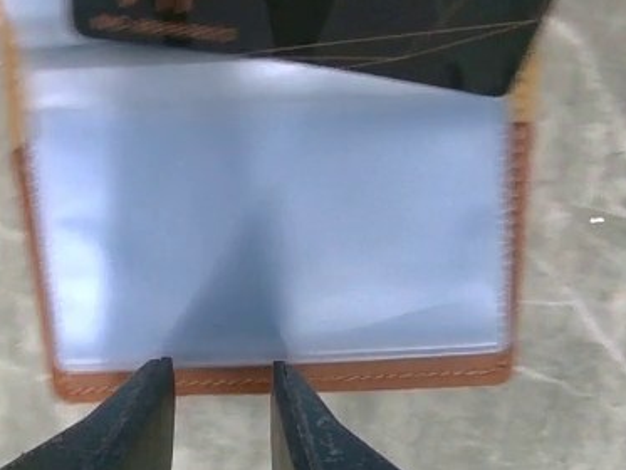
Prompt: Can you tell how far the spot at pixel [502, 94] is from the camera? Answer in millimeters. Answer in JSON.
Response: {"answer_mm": 148}

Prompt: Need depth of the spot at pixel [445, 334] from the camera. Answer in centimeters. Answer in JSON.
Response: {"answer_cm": 16.5}

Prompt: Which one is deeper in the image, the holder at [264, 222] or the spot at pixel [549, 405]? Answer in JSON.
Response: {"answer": "spot at pixel [549, 405]"}

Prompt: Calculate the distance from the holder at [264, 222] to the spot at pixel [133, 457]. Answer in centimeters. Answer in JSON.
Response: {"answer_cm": 6.4}

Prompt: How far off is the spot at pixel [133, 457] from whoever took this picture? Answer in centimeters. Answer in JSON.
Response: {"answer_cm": 9.5}

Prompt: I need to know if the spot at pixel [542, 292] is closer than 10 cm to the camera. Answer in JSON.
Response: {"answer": false}

